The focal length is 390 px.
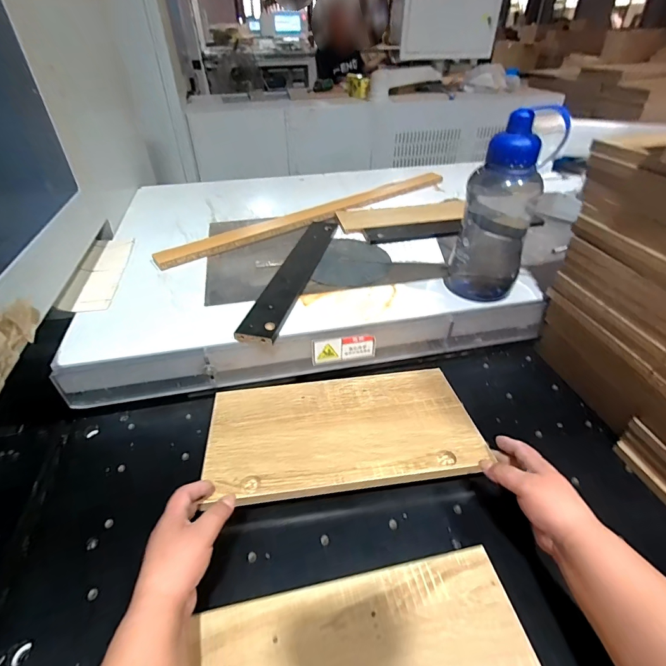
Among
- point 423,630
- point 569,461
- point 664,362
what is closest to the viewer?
point 423,630

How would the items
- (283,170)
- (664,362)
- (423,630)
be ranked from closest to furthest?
(423,630) → (664,362) → (283,170)

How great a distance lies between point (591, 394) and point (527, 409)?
0.10 meters

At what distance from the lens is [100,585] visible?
1.390 feet

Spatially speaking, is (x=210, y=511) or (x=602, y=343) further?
(x=602, y=343)

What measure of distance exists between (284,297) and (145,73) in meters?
1.52

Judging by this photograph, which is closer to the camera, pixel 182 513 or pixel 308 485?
pixel 182 513

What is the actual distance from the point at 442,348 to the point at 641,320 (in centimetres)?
26.4

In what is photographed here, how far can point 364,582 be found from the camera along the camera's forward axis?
1.320ft

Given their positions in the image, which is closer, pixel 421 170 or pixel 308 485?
pixel 308 485

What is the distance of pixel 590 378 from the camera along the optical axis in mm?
579

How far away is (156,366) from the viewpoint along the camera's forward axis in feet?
1.85

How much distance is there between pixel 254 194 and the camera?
1020mm

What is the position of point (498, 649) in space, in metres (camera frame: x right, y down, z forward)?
(0.153, 0.294, 0.360)

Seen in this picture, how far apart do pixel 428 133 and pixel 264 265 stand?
194.9cm

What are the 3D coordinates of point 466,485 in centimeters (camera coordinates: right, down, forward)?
(17.0, 19.5, 49.4)

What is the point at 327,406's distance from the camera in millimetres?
576

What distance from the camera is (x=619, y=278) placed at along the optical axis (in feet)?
1.64

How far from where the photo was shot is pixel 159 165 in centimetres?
172.4

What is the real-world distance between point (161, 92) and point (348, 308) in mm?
1640

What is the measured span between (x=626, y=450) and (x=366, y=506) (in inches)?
14.21

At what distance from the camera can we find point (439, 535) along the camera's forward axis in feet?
1.50

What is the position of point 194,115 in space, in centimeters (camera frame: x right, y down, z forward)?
(-67.2, -105.2, 187.8)
